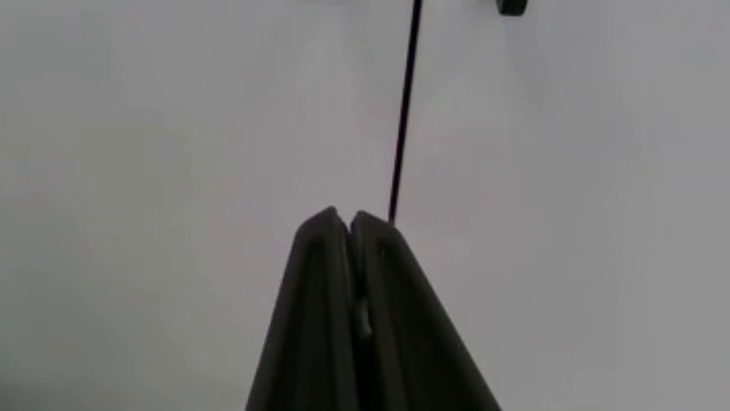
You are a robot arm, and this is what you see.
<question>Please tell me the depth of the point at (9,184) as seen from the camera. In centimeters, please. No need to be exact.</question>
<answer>42 cm</answer>
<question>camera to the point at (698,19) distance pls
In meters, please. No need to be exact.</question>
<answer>0.34 m</answer>
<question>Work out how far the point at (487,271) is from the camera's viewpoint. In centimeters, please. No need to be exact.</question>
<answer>47 cm</answer>
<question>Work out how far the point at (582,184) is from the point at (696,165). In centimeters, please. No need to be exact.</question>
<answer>6 cm</answer>
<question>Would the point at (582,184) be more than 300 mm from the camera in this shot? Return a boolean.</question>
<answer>true</answer>
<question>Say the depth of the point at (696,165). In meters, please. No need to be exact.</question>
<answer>0.40 m</answer>
